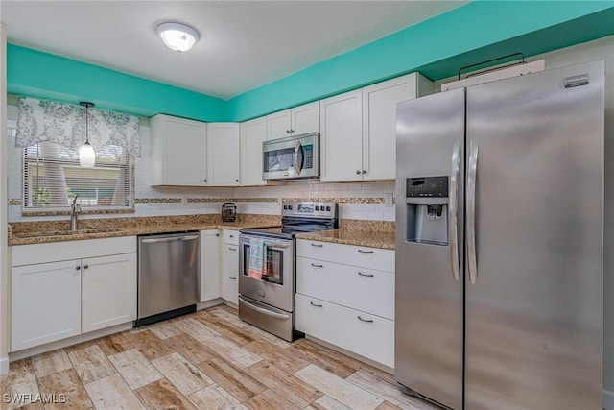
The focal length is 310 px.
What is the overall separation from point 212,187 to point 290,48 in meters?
2.23

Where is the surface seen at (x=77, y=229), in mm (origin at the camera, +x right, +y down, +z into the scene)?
(-2235, 243, 3062)

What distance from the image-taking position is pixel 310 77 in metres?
2.96

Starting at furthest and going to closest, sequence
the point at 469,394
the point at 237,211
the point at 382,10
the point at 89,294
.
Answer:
the point at 237,211 > the point at 89,294 > the point at 382,10 > the point at 469,394

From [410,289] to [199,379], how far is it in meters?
1.54

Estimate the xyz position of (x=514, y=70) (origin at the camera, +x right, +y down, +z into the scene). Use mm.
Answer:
(1359, -879, 2061)

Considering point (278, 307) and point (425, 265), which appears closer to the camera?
point (425, 265)

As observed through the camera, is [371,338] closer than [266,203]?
Yes

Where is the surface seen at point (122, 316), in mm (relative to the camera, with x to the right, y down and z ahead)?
(-1680, 1013, 2865)

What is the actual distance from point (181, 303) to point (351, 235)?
6.39 feet

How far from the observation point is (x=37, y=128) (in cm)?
289

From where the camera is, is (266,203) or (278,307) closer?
(278,307)

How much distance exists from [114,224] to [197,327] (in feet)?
4.76

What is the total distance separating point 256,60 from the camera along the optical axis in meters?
2.83

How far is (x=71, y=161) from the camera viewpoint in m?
3.13

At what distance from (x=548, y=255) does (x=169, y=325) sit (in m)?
3.07

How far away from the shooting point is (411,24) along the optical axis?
2.24 m

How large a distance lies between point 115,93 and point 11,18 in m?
0.92

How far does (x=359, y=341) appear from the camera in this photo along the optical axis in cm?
231

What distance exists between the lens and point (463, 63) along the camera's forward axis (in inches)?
86.1

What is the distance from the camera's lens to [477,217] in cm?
163

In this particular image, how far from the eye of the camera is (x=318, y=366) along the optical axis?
2.32m

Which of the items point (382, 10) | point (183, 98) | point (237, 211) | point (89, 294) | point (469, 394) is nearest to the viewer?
point (469, 394)
